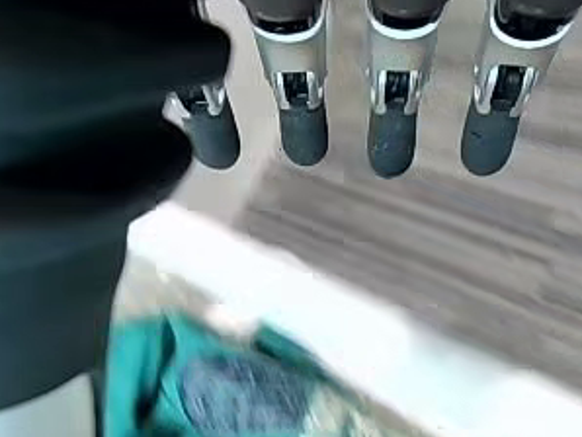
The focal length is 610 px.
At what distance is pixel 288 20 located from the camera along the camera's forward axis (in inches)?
5.54

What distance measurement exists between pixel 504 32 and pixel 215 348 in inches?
5.60

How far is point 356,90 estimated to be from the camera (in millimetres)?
852

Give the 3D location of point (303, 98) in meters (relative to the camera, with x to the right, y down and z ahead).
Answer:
(0.004, -0.032, 0.171)

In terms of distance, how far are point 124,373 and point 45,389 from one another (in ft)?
0.54

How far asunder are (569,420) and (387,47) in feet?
0.31

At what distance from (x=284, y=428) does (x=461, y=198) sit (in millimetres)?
567

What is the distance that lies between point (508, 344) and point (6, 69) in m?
0.64

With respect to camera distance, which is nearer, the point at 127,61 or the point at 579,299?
the point at 127,61

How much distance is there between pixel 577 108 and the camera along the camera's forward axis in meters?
0.68

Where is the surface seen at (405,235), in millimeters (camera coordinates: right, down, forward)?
(137, 20, 733)

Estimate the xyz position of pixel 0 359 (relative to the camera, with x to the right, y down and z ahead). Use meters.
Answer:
(-0.026, 0.013, 0.057)

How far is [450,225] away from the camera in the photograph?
0.71m

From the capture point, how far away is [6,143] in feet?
0.17

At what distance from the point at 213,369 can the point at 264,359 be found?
0.70 inches

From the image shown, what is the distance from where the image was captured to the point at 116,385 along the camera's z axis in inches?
8.49

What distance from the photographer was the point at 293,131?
182 millimetres

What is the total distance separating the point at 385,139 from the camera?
18.2 cm

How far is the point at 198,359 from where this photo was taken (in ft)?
0.71

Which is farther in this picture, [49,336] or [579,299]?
[579,299]
